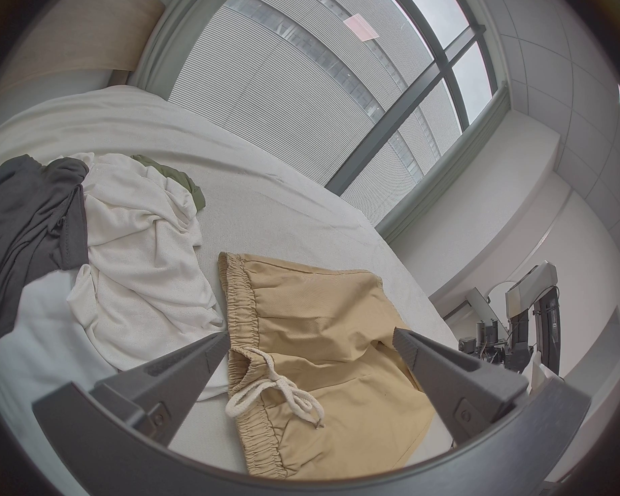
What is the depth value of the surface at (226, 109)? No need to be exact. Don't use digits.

eight hundred twenty-one millimetres

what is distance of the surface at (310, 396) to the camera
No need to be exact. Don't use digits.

one hundred forty-seven millimetres

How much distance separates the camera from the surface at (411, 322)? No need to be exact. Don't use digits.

four hundred eighty-eight millimetres

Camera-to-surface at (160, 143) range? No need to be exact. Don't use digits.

two hundred ninety-eight millimetres

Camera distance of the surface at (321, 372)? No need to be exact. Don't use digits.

one hundred ninety-three millimetres

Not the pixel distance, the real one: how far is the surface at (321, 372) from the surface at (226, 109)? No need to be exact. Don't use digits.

one thousand three hundred millimetres

